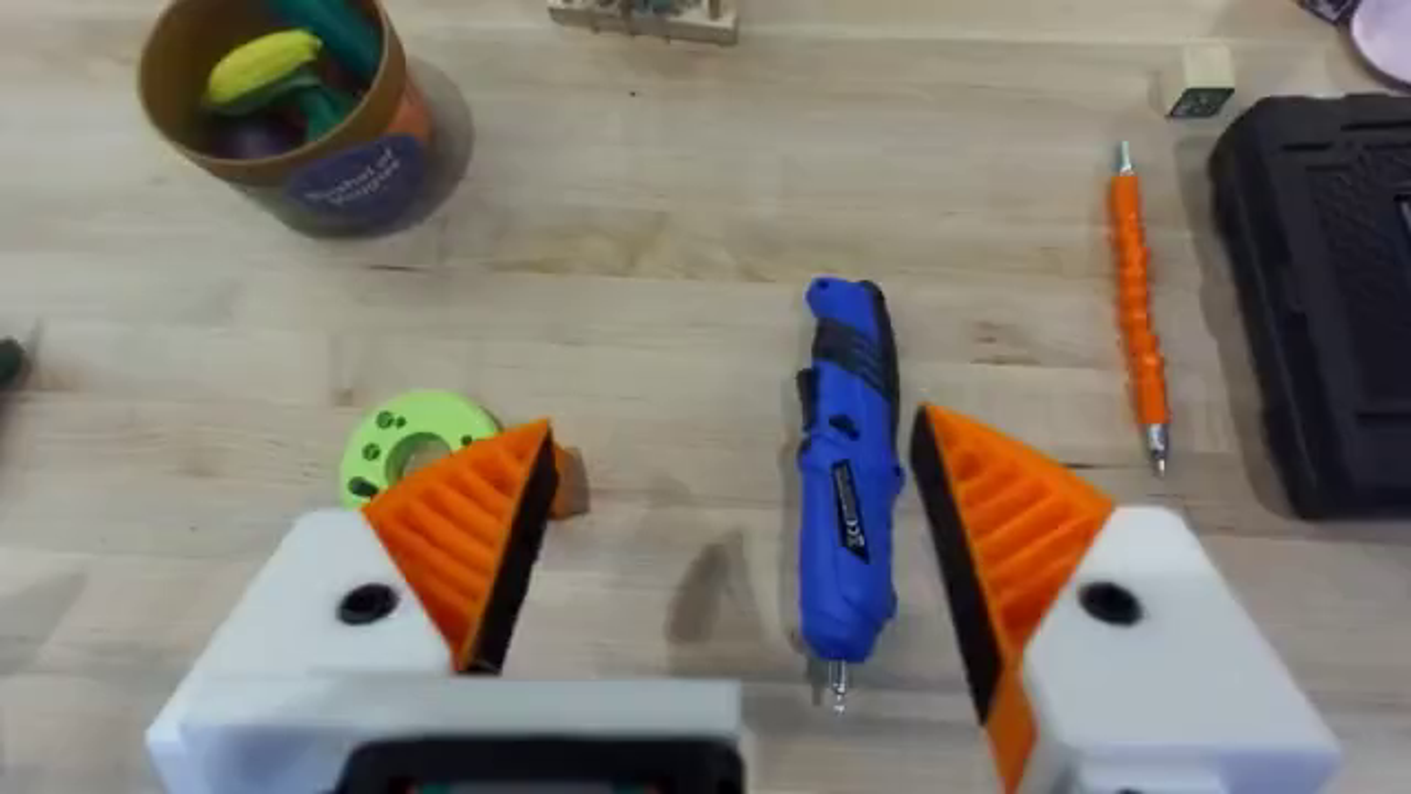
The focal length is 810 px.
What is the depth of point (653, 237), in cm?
50.0
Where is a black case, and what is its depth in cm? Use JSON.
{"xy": [1323, 301], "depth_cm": 41.2}
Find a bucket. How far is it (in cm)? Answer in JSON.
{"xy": [298, 111], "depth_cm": 46.1}
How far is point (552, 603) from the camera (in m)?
0.434
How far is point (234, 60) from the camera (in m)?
0.444
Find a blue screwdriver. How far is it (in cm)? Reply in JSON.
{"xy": [849, 453], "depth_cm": 41.1}
